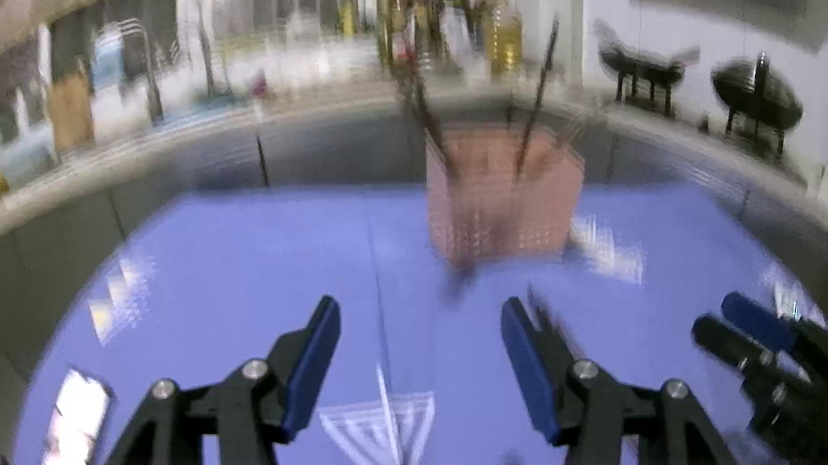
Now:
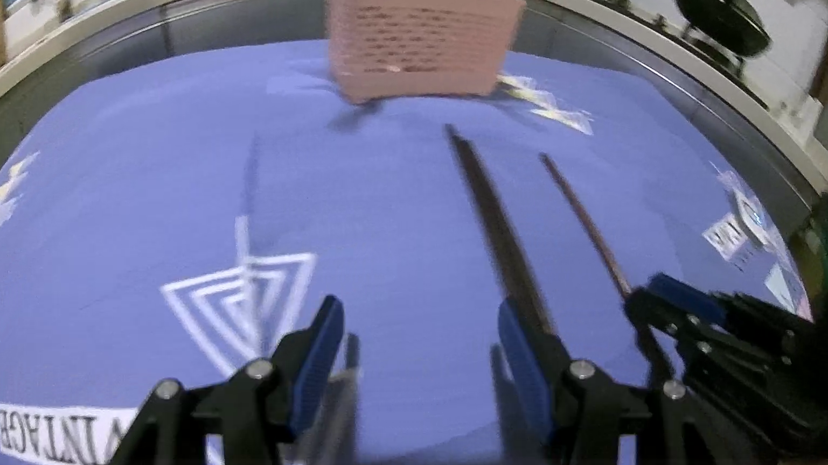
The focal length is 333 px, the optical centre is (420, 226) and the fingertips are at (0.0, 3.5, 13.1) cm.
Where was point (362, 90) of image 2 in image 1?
[459, 263]
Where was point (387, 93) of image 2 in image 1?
[479, 262]
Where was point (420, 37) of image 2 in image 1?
[504, 221]
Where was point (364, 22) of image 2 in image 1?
[460, 215]
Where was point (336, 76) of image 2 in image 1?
[436, 247]
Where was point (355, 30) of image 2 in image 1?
[454, 221]
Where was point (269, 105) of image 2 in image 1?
[382, 269]
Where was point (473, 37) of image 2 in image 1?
[546, 214]
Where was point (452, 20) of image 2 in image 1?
[529, 203]
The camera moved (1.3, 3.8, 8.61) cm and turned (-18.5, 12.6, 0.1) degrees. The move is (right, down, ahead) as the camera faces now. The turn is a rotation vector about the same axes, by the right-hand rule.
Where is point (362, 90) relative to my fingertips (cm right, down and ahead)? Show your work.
Match in image 1: (459, 263)
Lens distortion: too large to triangulate
Depth by eye: about 25.5 cm
Right of the camera: about -4.7 cm
Down from the camera: about -11.2 cm
Offset = (right, down, depth) - fingertips = (-4.7, -11.2, 25.5) - (0.0, 3.5, 13.1) = (-4.7, -14.7, 12.4) cm
Between the fingers? no
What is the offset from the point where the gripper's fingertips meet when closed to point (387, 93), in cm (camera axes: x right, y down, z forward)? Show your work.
Match in image 1: (479, 262)
Lens distortion: too large to triangulate
Depth by eye: about 26.6 cm
Right of the camera: about -2.8 cm
Down from the camera: about -11.3 cm
Offset = (right, down, depth) - fingertips = (-2.8, -11.3, 26.6) - (0.0, 3.5, 13.1) = (-2.8, -14.8, 13.5) cm
Between the fingers? no
